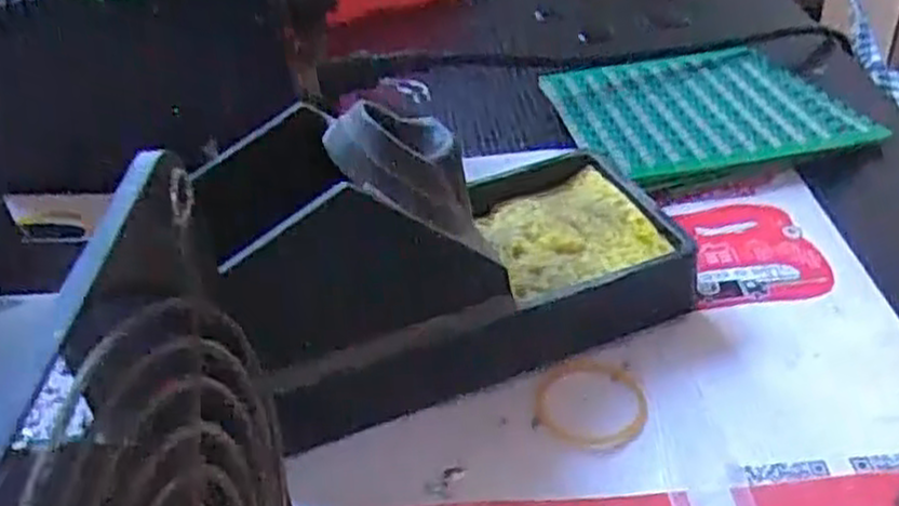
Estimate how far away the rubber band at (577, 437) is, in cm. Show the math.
Edges: (533, 404), (648, 404)
Physical size: about 3.3 cm
Size in the image = 648 - 533 = 115 px
Focal length: about 850 px
Depth = focal length * physical size / size in the image = 850 * 3.3 / 115 = 24.4 cm
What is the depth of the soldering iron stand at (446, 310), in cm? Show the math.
Edges: (267, 390), (692, 240)
Physical size: about 13.5 cm
Size in the image = sqrt((692 - 267)^2 + (390 - 240)^2) = 451 px
Depth = focal length * physical size / size in the image = 850 * 13.5 / 451 = 25.4 cm
